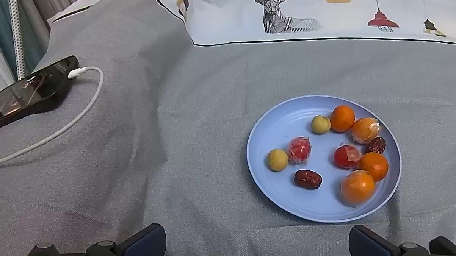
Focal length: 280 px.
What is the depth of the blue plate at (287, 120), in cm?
35.2
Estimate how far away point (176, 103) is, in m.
0.415
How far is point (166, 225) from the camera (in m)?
0.314
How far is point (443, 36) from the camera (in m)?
0.518
